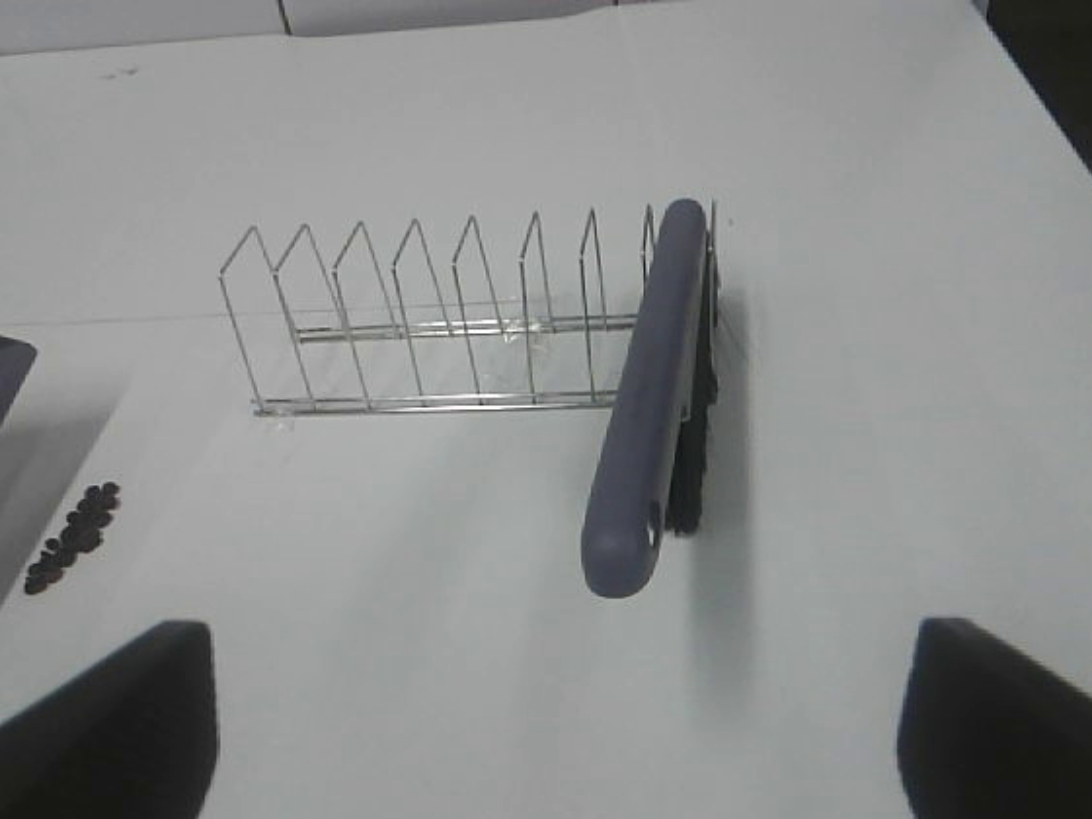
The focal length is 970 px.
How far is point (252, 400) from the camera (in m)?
0.646
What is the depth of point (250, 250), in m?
0.791
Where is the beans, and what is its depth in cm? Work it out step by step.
Position in the image: (73, 537)
Endpoints: (33, 594), (118, 484)
Span in the image = sqrt((118 - 33)^2 + (594 - 484)^2) = 139 px
Actual span ≈ 8.2 cm
Depth = focal length * actual span / span in the image = 970 * 8.2 / 139 = 57.2 cm
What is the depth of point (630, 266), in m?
0.721
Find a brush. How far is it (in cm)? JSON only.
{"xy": [642, 390], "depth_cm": 42.6}
